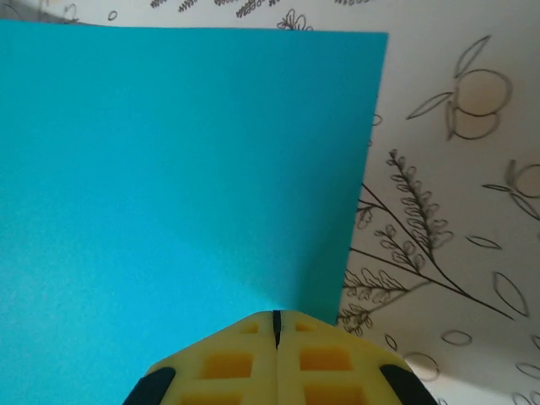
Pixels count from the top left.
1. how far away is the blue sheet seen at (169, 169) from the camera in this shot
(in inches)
4.0 in
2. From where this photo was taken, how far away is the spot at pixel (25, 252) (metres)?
0.137 m
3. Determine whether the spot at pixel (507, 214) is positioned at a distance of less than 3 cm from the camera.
No
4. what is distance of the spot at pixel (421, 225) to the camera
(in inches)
3.0 in
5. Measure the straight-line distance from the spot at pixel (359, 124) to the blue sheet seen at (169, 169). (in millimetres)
58 mm
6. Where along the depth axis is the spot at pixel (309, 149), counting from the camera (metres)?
0.083 m
